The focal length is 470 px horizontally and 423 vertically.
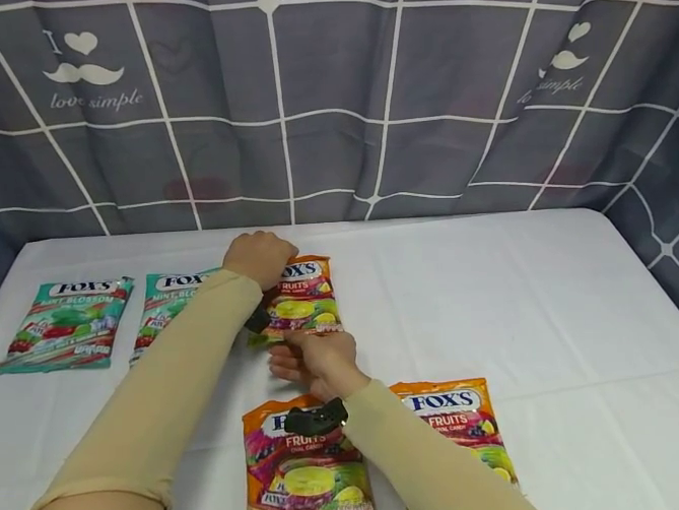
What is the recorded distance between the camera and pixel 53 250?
0.77m

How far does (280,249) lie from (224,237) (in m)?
0.20

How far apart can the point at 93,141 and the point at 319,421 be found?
1.643 ft

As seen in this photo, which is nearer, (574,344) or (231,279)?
(231,279)

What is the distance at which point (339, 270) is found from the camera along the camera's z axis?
76.8 cm

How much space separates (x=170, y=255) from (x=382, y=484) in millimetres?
472

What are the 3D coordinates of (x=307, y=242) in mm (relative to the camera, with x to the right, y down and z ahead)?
(-56, -25, 815)

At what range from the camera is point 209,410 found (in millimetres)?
586

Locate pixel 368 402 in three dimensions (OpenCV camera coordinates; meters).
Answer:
(0.028, 0.160, 0.476)

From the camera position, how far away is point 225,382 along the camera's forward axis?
2.016 feet

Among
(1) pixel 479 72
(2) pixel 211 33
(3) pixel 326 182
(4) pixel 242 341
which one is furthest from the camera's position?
(3) pixel 326 182

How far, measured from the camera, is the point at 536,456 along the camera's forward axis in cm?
55.8

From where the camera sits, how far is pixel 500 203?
2.693ft

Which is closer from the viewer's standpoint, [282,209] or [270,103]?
[270,103]

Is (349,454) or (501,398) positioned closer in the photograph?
(349,454)

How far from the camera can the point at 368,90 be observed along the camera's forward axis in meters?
0.59

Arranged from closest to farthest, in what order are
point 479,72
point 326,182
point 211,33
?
point 211,33
point 479,72
point 326,182

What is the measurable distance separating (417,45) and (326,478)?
0.55 meters

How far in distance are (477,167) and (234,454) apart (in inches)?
21.44

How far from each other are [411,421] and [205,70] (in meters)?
0.49

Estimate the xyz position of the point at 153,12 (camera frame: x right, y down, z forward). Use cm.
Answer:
(-20.5, -29.7, 49.8)

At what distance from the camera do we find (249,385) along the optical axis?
61.4 cm

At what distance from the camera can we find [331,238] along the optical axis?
0.81 meters
